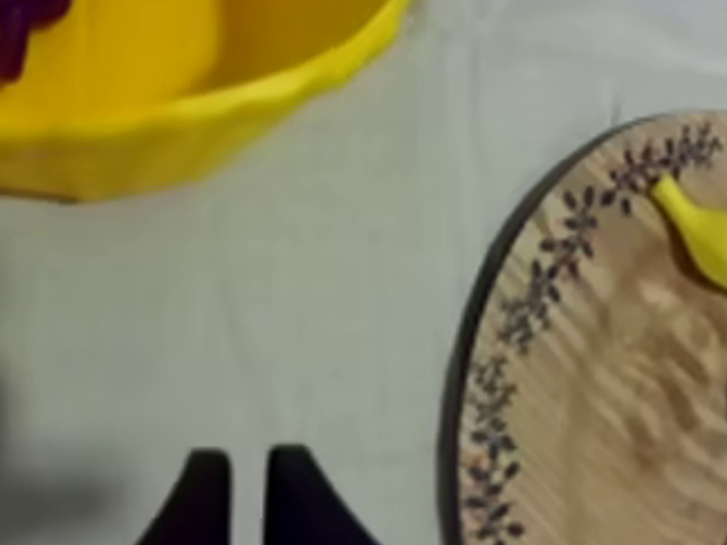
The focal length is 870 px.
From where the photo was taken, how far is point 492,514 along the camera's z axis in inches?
12.84

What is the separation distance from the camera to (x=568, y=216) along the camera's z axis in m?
0.361

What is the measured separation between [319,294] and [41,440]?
0.118m

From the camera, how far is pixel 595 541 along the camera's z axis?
0.343 m

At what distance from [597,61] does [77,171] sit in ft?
0.830

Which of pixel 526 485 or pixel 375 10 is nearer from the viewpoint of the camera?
pixel 375 10

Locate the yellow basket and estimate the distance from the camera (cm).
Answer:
(146, 140), 22.7 cm

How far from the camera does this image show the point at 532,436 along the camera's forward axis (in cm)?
34.0

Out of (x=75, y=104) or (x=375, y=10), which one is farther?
(x=75, y=104)

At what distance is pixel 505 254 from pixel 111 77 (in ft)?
0.570

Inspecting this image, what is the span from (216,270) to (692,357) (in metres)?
0.217

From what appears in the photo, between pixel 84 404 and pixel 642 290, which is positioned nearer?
pixel 84 404

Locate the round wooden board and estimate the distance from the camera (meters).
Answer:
(597,433), 0.354 meters

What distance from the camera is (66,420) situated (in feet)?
0.978

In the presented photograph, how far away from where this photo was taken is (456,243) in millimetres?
355

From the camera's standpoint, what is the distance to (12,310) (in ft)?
0.984

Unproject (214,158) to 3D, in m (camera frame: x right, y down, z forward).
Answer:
(-0.050, -0.039, 0.288)

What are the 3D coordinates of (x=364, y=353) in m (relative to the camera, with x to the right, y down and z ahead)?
(0.000, 0.031, 0.335)

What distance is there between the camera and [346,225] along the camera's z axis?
13.49 inches
